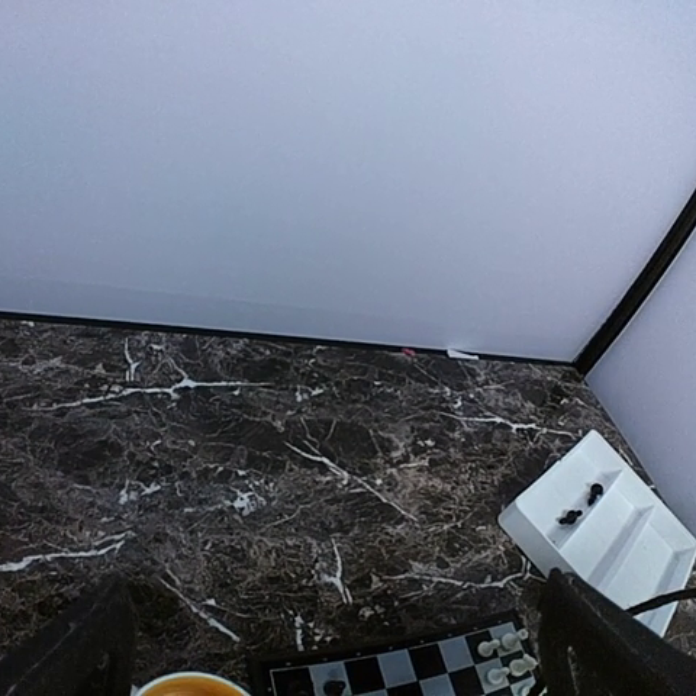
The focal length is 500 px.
Is the square black-framed chessboard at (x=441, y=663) on the left or right of the gripper as seen in the photo? Format: JSON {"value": "right"}
8cm forward along the gripper axis — would that still leave it short of the square black-framed chessboard? Format: JSON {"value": true}
Quick one: in the hand's frame, is the square black-framed chessboard up or down from the tool line, and how far, in centimeters? Format: JSON Use signs: + is down. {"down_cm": 33}
